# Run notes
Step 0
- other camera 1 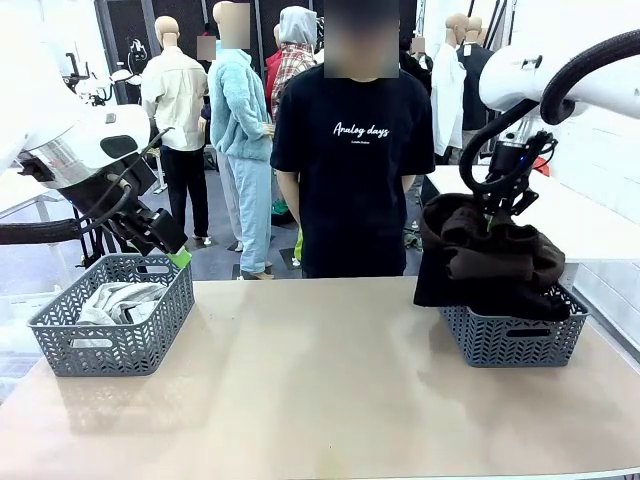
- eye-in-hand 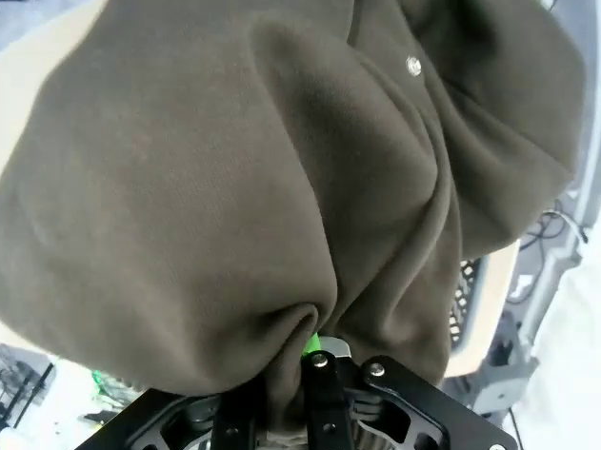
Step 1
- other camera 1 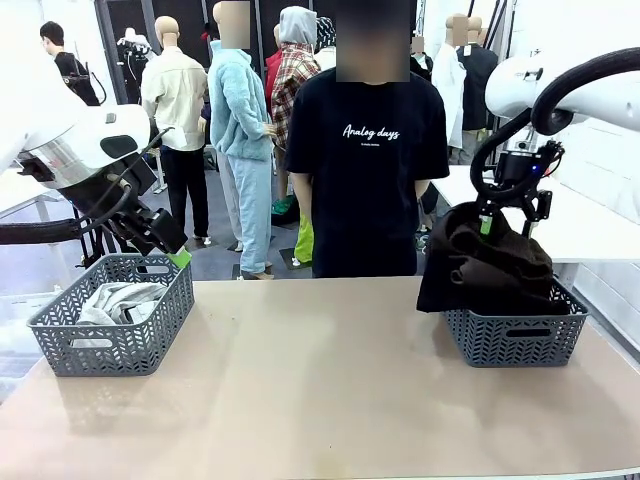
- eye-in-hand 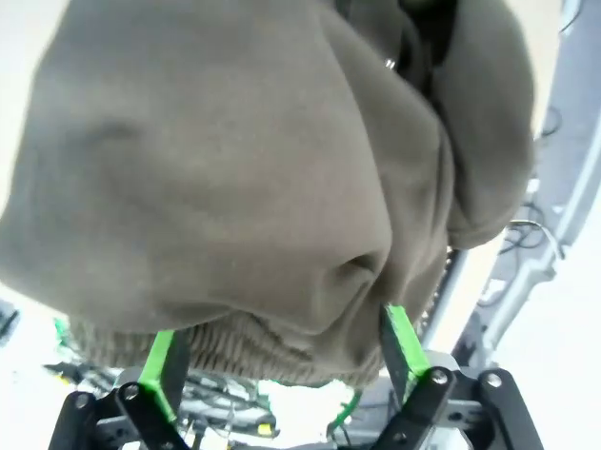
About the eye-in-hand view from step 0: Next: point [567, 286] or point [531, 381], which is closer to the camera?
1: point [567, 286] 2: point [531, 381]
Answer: 1
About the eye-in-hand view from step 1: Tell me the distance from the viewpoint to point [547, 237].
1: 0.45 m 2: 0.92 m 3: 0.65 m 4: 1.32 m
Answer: 4
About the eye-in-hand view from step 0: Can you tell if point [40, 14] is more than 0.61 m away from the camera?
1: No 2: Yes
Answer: 1
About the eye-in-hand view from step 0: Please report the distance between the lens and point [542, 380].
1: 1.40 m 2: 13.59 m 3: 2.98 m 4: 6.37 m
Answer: 1
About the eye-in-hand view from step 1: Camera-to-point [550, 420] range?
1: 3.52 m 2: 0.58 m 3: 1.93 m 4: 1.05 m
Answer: 4
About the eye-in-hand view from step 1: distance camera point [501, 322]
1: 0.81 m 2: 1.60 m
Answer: 2
